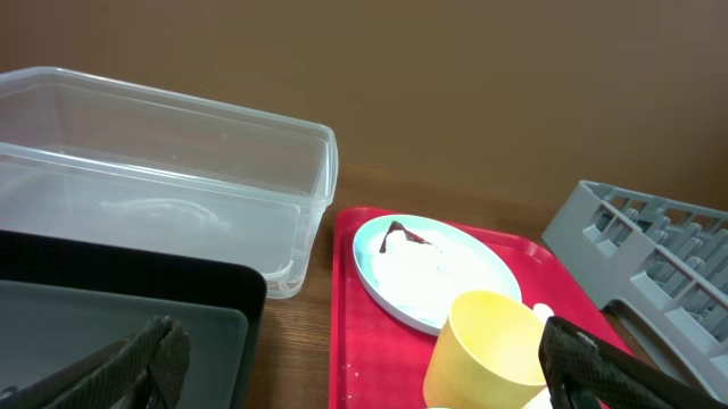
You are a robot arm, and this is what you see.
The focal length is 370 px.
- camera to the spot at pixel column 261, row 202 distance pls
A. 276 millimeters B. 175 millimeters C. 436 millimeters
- A
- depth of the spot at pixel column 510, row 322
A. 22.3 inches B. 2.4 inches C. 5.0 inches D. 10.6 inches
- D
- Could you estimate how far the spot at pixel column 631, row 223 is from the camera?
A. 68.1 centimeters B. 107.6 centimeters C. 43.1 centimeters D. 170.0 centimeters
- C
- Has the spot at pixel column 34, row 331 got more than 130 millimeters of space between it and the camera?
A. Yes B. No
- A
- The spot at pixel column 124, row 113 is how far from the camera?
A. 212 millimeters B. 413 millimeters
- B
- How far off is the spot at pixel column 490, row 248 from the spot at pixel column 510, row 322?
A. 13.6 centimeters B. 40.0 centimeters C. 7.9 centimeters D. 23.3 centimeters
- D
